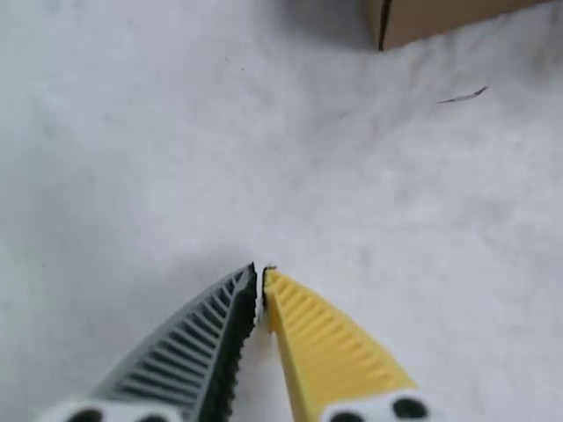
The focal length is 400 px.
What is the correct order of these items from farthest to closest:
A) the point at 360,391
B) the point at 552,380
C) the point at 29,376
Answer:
the point at 29,376 → the point at 552,380 → the point at 360,391

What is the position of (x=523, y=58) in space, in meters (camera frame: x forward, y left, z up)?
(0.141, -0.085, 0.054)

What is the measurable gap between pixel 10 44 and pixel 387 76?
6.41 inches

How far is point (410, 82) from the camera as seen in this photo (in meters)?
0.14

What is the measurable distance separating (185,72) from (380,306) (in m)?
0.12

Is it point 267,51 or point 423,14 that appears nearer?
point 423,14

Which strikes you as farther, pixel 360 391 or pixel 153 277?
pixel 153 277

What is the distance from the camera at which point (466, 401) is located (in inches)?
4.97

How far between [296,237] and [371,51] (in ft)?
0.25

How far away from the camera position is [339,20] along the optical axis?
153 mm

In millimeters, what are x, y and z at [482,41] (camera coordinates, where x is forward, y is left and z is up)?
(144, -72, 61)

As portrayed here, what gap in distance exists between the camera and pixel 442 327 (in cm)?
13.1

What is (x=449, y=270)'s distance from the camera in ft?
0.44

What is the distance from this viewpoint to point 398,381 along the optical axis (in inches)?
3.33

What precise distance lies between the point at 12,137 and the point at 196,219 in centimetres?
8.9

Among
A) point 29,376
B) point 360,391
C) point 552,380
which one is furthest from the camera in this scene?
point 29,376

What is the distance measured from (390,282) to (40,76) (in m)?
0.17

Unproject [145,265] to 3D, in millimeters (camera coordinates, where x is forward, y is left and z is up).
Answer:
(149, 52, -20)

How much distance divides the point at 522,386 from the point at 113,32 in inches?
7.90

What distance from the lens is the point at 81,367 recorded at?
147mm

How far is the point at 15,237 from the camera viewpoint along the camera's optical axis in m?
0.16

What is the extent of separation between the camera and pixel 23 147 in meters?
0.17

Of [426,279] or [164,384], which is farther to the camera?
[426,279]
